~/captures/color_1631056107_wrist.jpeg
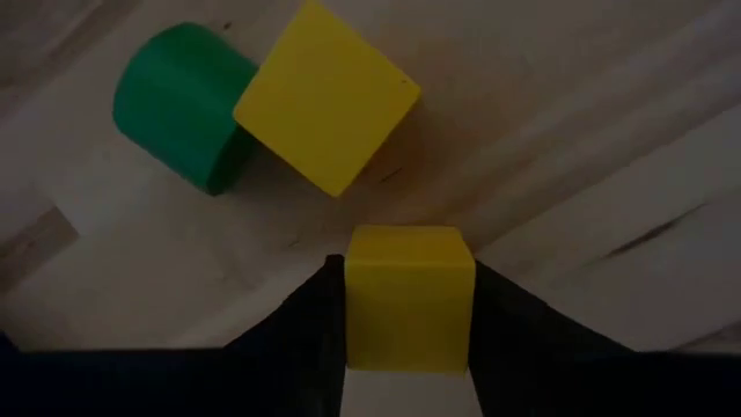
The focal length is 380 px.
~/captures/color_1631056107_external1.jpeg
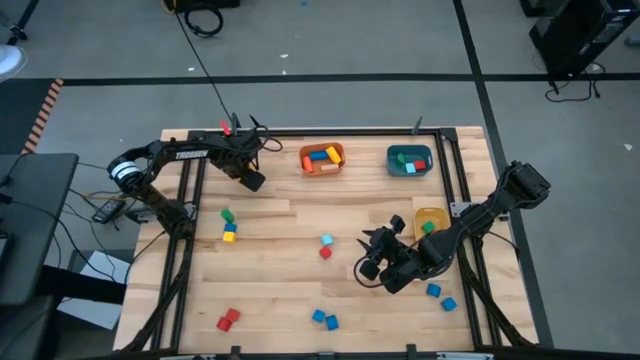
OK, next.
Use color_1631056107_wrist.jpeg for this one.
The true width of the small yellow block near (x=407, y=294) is 1.1 inches.
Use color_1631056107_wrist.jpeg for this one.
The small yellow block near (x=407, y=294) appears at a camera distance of 3.3 inches.
